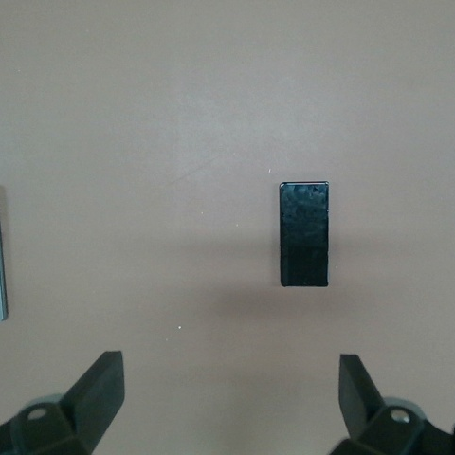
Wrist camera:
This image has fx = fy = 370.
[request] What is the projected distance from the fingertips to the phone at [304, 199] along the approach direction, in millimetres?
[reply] 382
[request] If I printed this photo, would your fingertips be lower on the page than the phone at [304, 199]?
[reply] yes
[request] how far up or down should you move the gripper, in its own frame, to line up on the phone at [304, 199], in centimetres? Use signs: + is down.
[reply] -5.9
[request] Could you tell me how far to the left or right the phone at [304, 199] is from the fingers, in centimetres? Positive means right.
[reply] 8.1
